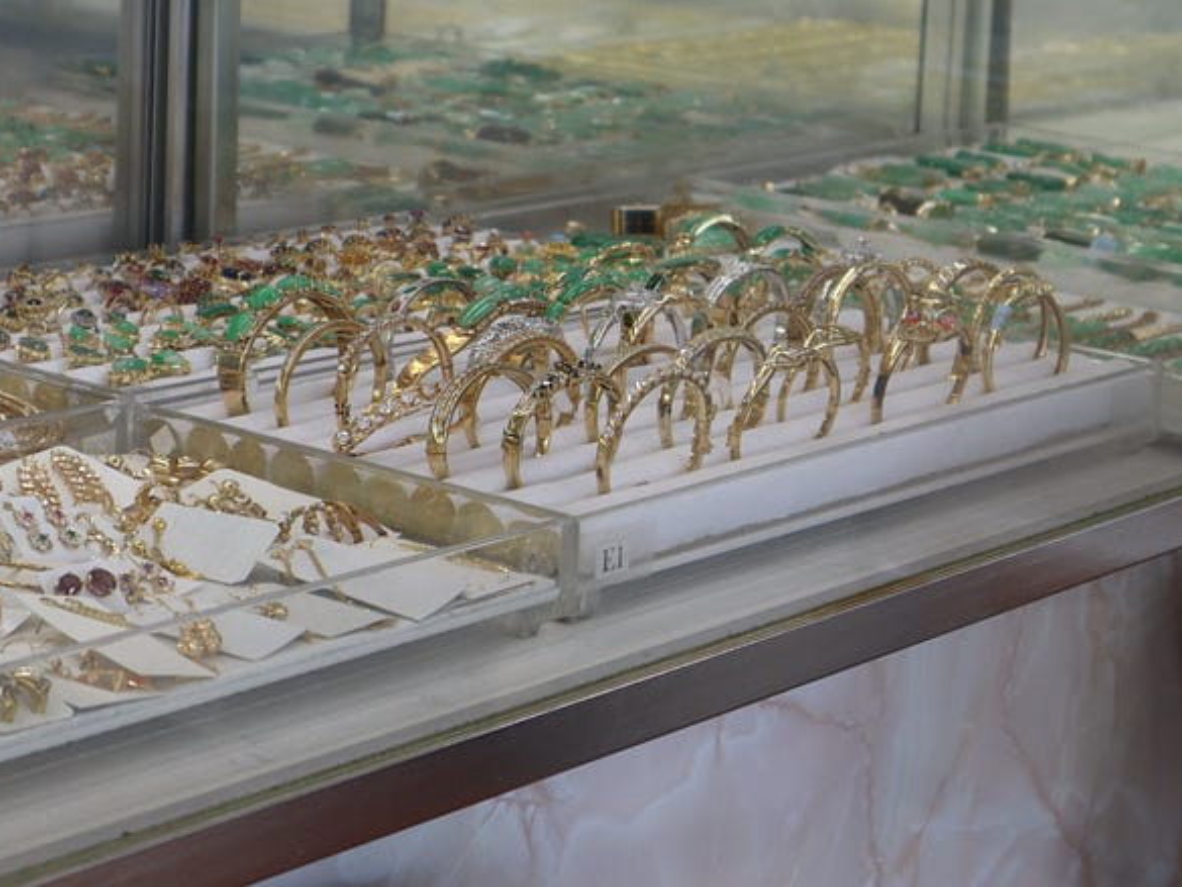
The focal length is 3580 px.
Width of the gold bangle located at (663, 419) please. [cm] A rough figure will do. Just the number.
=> 6
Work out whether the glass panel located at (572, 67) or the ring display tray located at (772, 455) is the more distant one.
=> glass panel
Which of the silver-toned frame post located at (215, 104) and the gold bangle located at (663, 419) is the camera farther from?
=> silver-toned frame post
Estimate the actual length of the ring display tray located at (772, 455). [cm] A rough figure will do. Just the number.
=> 39
